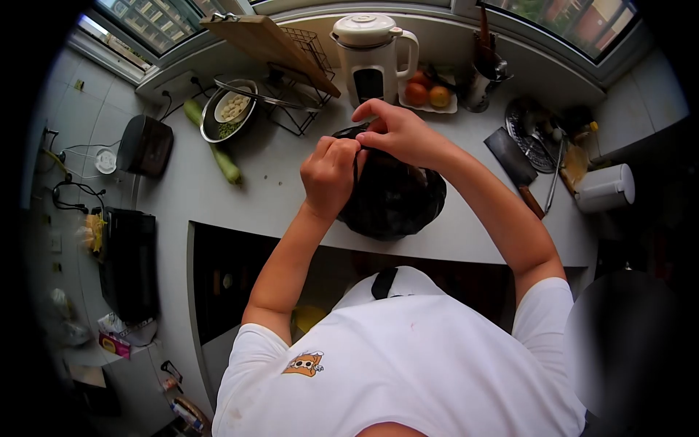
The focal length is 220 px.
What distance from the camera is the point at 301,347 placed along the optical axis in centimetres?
26.1

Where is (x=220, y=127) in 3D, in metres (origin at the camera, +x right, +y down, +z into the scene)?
(-0.533, -0.337, 0.669)

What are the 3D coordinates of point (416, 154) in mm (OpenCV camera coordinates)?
(62, -72, 247)

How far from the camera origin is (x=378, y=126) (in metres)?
0.298

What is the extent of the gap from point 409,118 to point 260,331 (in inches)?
13.75

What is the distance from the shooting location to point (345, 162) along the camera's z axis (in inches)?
10.30

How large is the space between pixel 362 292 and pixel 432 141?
0.299 metres

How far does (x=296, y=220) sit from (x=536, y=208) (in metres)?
0.651

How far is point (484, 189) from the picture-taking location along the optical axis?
0.239m

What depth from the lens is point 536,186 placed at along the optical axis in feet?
1.789

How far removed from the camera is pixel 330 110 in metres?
0.629

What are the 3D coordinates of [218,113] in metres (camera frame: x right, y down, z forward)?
(-0.521, -0.373, 0.621)

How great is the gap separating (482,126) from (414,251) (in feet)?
1.441

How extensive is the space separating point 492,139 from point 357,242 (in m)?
0.509

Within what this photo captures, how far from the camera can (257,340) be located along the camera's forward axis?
25.3cm

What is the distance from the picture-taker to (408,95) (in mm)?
566

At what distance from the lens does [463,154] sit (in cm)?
24.0

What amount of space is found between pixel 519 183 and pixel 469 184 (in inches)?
18.09
